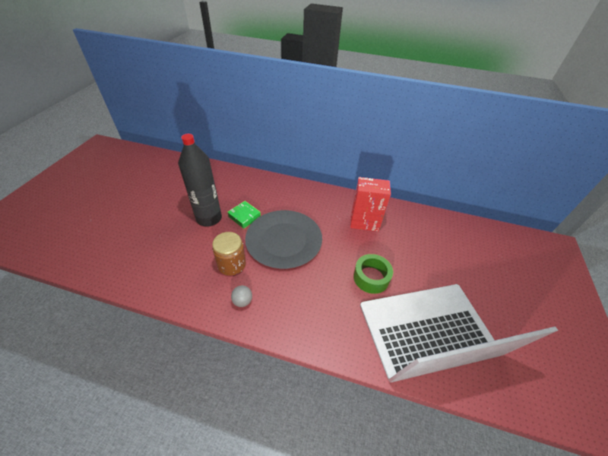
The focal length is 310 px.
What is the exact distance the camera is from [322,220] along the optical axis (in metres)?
1.079

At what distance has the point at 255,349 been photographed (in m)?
0.780

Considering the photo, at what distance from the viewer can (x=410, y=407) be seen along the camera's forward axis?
4.664 feet

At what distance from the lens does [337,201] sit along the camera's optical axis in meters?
1.149

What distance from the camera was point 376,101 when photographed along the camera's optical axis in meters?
1.058

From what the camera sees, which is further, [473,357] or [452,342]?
[452,342]

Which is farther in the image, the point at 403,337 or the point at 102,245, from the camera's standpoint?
the point at 102,245

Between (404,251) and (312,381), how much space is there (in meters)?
0.865

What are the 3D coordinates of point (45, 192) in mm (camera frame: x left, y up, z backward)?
(936, 128, -1120)

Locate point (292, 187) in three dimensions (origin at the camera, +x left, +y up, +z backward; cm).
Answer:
(4.2, 15.6, -119.2)

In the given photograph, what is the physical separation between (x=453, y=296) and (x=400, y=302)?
15.9cm

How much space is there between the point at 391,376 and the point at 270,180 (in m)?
0.798

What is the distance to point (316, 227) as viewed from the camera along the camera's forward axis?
103.4cm

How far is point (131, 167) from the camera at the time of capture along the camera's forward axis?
4.059ft

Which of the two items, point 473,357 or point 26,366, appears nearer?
point 473,357

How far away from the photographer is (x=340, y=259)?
96.6cm

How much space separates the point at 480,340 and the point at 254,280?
619 millimetres
